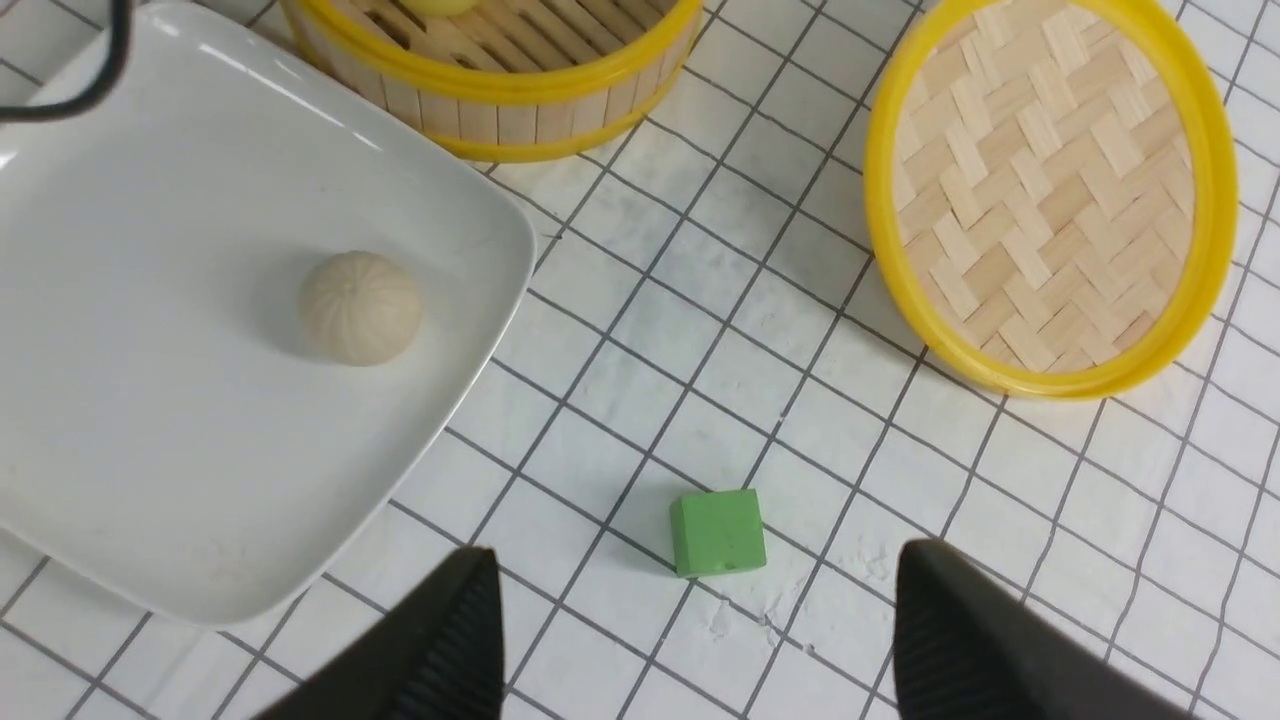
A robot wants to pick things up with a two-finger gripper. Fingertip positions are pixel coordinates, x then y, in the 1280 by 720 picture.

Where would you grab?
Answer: [[284, 343], [443, 293]]

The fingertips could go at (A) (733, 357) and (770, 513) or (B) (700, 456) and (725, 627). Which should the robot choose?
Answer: B

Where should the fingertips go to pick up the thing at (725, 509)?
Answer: [[649, 546], [768, 534]]

